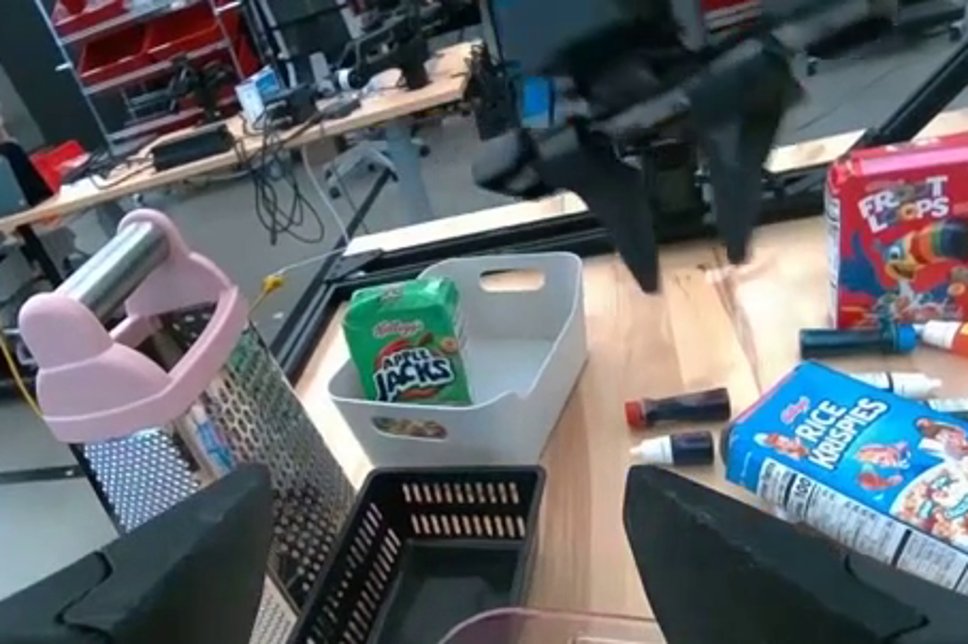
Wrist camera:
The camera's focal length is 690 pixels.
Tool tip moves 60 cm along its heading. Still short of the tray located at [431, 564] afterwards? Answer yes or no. no
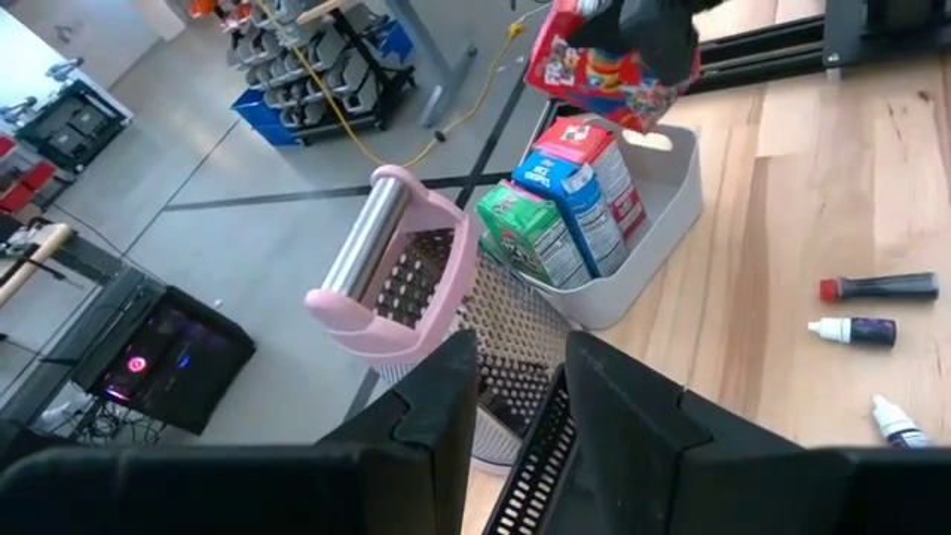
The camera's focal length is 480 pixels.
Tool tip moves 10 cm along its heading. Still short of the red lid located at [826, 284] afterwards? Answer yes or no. yes
